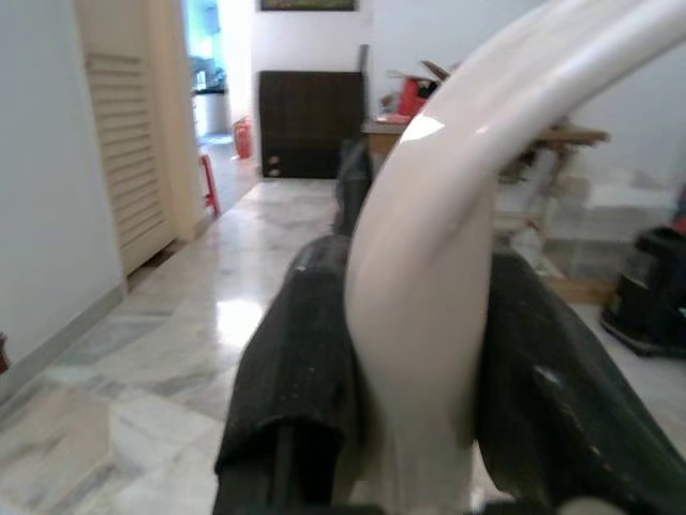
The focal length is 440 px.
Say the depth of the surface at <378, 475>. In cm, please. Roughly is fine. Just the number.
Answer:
7
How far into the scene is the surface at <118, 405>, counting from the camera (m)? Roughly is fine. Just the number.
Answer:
1.12
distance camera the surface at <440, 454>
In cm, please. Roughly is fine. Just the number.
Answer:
7
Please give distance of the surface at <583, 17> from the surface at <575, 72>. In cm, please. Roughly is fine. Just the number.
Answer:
1
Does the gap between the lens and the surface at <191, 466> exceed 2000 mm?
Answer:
no
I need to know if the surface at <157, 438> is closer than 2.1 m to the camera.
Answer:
yes
